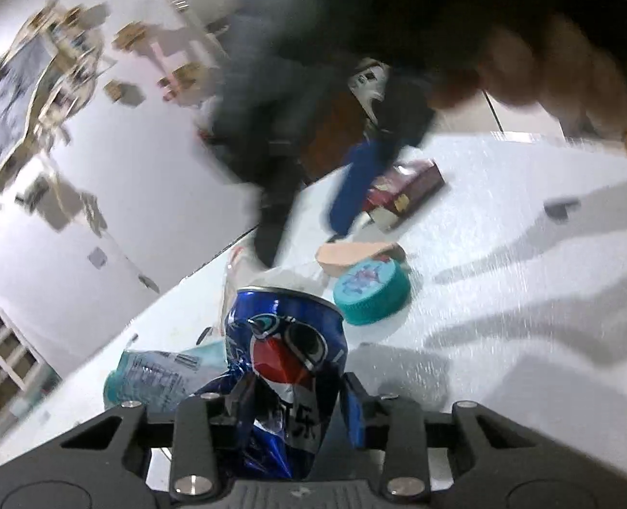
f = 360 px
Depth of the point at (42,340) minus depth of the teal lid near (373,295)?
A: 80.5 cm B: 51.6 cm C: 33.1 cm
=> A
Tell me how far into the scene the crushed blue Pepsi can near (286,351) sits, measured from the camera.
A: 2.7 cm B: 5.7 cm C: 11.7 cm
=> C
Compare the depth of the point at (389,336) and the point at (106,32). Which is farther?
A: the point at (389,336) B: the point at (106,32)
=> B
Report the point-to-point distance between the crushed blue Pepsi can near (286,351) and the point at (76,454).
A: 3.8 cm B: 29.2 cm C: 14.8 cm D: 7.5 cm
=> D
Quick one: depth of the point at (76,454)?
A: 0.9 cm B: 5.6 cm C: 3.0 cm D: 1.7 cm
=> B
Camera distance of the point at (307,7)?
A: 4.2 cm B: 8.1 cm C: 2.2 cm D: 1.1 cm
=> B
i need the depth for the point at (165,339)
A: 19.3 cm B: 28.2 cm C: 41.1 cm
=> C
camera to the point at (307,20) distance pls
A: 29.1 cm B: 8.3 cm C: 4.4 cm D: 15.5 cm
=> B
